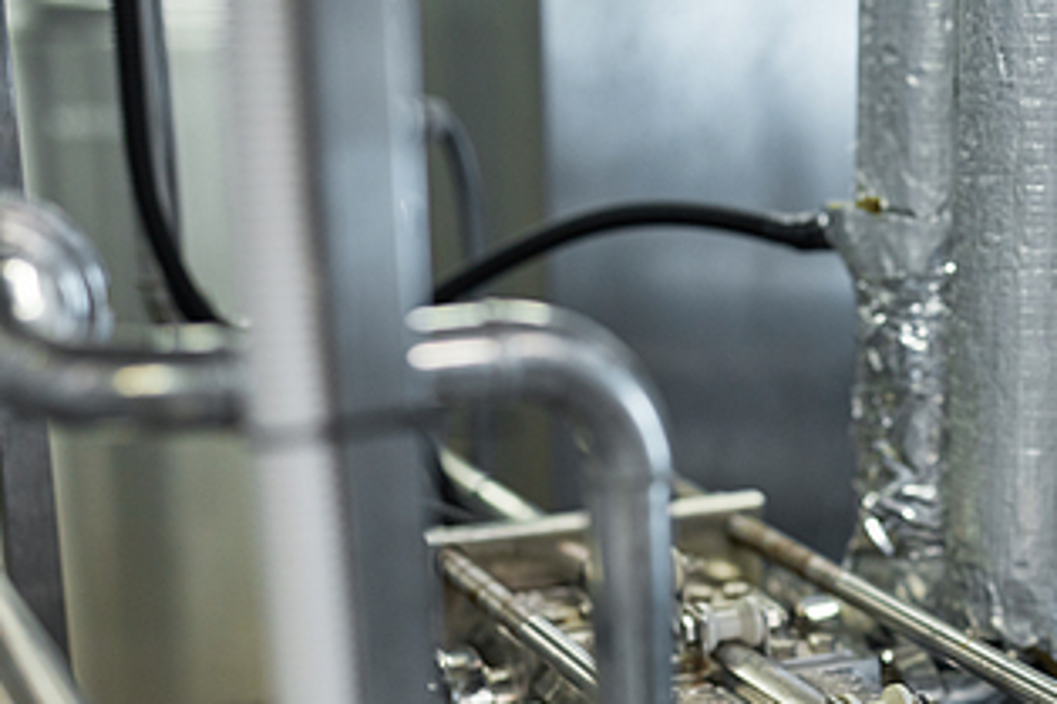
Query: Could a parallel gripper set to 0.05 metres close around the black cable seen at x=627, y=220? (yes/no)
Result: yes
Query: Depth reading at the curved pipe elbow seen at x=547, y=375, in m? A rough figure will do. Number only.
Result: 1.5
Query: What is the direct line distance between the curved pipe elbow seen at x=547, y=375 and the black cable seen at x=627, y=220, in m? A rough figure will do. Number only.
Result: 1.4
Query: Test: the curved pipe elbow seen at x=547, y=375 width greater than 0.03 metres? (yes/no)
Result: yes
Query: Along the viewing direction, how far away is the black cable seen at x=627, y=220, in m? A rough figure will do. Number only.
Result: 2.8
